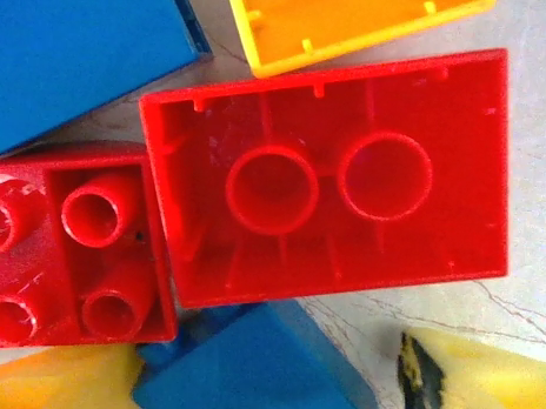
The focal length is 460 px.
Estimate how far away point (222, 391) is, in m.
0.083
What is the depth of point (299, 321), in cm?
8.7
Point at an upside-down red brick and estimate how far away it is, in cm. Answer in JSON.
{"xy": [327, 178], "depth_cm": 6.8}
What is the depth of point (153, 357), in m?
0.085
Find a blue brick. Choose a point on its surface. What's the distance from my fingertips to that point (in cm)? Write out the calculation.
Where the fingertips would meet: at (270, 352), depth ≈ 9.3 cm
Blue brick: at (268, 381), depth ≈ 8.2 cm
Ahead = object depth − fingertip depth = 8.2 − 9.3 = -1.1 cm
Right of the fingertips ≈ 0.0 cm
Down from the fingertips ≈ 0.1 cm
Distance = √(ahead² + right² + down²) = √((-1.1)² + 0.0² + 0.1²) = 1.1 cm
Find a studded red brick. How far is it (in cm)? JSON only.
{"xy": [22, 248], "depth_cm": 7.3}
